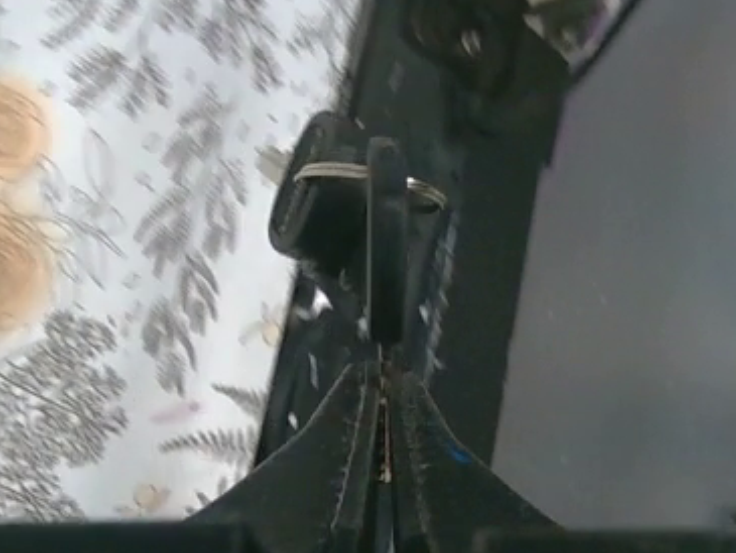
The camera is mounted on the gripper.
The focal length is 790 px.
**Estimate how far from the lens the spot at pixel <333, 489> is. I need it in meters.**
Approximately 0.087 m.

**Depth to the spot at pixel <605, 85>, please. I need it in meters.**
Approximately 0.456 m.

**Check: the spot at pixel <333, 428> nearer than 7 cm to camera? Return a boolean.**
False

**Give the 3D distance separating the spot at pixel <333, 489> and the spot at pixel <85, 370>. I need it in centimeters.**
Approximately 18.8 cm.

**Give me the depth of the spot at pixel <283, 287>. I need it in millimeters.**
Approximately 303 mm.

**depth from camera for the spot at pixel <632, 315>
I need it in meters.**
Approximately 0.465 m.

